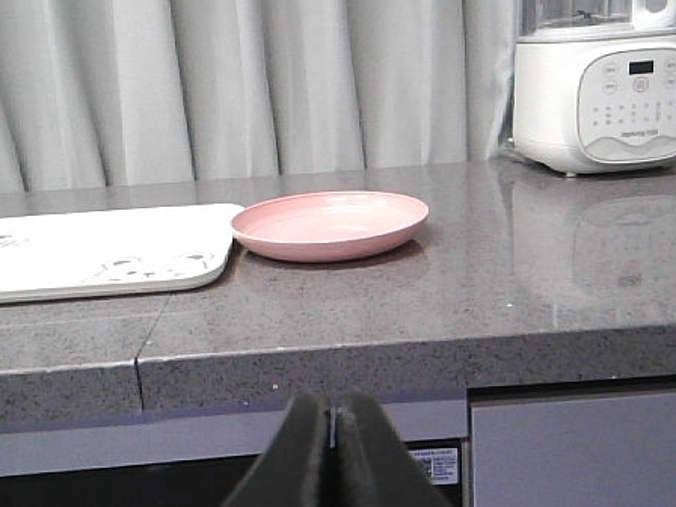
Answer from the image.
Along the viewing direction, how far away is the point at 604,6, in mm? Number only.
1023
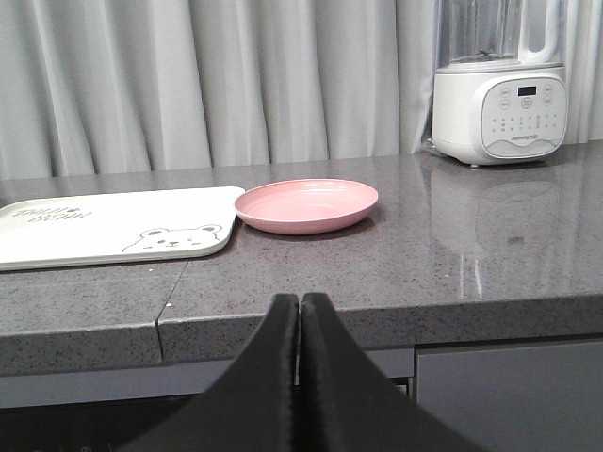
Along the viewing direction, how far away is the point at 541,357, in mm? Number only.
431
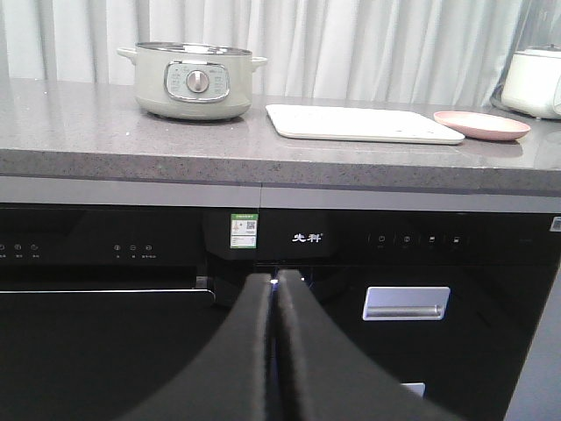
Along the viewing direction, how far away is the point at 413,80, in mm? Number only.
1297
